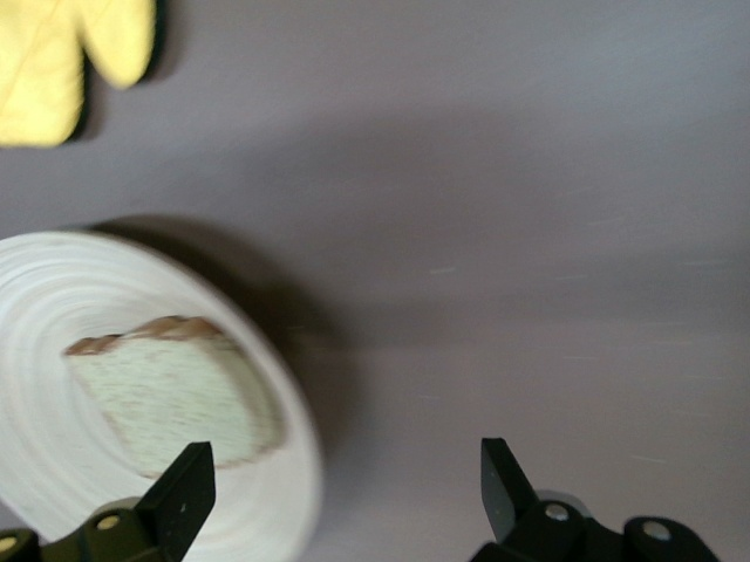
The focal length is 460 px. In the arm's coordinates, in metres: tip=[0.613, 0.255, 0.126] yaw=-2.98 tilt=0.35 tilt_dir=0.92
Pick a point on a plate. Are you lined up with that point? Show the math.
Plate: at (72, 286)
Where the gripper would land: (410, 310)
Gap right in the picture ≈ -0.220 m
Gap up in the picture ≈ 0.010 m
Picture right, in the arm's axes = (cos(yaw), sin(yaw)) = (cos(-2.98), sin(-2.98)) = (-0.987, -0.161)
Picture up, in the arm's axes = (-sin(yaw), cos(yaw)) = (0.161, -0.987)
Move = gap right * picture right + gap up * picture up = -0.220 * (-0.987, -0.161) + 0.010 * (0.161, -0.987) = (0.219, 0.026) m
Goal = tip + move = (0.613, 0.255) + (0.219, 0.026) = (0.832, 0.281) m
Length of the move = sqrt(0.219^2 + 0.026^2) = 0.221 m
Lined up (within 0.02 m)? 0.221 >= 0.02, so no
